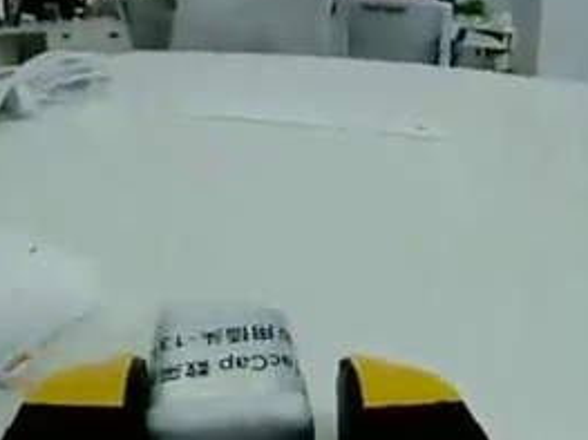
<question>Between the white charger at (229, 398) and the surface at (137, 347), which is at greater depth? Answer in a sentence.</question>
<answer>Of the white charger at (229, 398) and the surface at (137, 347), the one with the larger depth is the surface at (137, 347).</answer>
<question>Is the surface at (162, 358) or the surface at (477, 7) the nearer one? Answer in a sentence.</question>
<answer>Out of the surface at (162, 358) and the surface at (477, 7), closest to the camera is the surface at (162, 358).</answer>
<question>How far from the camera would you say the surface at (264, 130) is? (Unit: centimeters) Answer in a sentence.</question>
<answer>The camera sees the surface at (264, 130) at a depth of 40.5 centimeters.</answer>
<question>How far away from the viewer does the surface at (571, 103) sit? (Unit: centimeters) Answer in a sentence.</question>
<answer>The photo places the surface at (571, 103) at a depth of 60.5 centimeters.</answer>
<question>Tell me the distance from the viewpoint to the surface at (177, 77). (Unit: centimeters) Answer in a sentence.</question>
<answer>Seen from the camera, the surface at (177, 77) lies at a depth of 66.7 centimeters.</answer>
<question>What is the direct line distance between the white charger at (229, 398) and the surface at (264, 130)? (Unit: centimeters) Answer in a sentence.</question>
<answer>The distance separating the white charger at (229, 398) and the surface at (264, 130) is roughly 33.5 centimeters.</answer>
